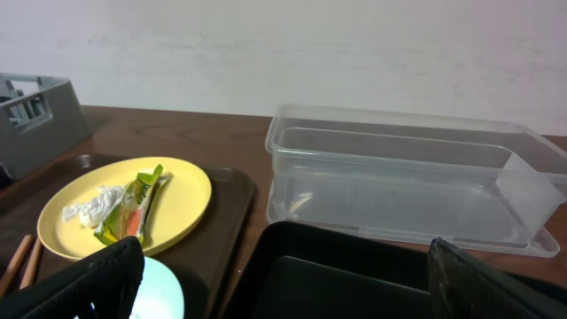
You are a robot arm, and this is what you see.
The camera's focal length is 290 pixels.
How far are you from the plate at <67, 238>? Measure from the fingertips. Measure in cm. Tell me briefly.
Around 31.1 cm to the plate at <67, 238>.
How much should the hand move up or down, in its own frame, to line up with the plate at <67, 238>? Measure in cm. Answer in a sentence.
Move the gripper 13.2 cm down.
